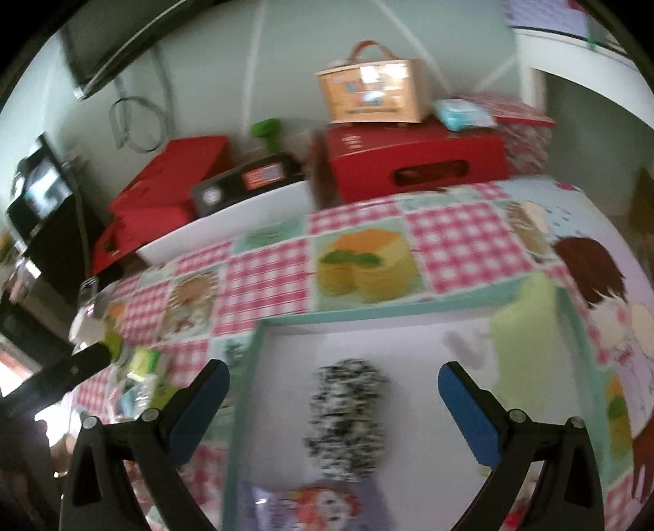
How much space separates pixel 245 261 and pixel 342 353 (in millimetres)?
195

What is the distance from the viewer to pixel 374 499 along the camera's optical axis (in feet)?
0.412

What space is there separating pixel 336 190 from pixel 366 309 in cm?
30.4

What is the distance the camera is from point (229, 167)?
1.807 feet

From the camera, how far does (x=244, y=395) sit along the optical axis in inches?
7.40

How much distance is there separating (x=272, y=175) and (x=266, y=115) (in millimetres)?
309

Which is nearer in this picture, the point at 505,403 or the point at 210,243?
the point at 505,403

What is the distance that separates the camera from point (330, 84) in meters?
0.393

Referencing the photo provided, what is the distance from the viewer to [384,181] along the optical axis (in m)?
0.387

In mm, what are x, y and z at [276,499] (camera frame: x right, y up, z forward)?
(-38, -147, 126)

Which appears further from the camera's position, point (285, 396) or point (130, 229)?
point (130, 229)

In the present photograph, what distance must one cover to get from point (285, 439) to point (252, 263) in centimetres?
22.4

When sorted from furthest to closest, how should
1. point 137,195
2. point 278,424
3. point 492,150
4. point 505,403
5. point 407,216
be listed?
point 137,195 > point 492,150 > point 407,216 > point 278,424 > point 505,403

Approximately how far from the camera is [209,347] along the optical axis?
0.261 meters

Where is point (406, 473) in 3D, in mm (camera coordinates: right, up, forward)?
(54, -132, 138)

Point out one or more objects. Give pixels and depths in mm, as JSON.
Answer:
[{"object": "pale green cloth", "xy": [527, 343], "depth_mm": 150}, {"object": "teal-rimmed tray", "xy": [368, 315], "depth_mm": 208}]

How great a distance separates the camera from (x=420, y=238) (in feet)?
0.887

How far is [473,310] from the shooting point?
7.46 inches
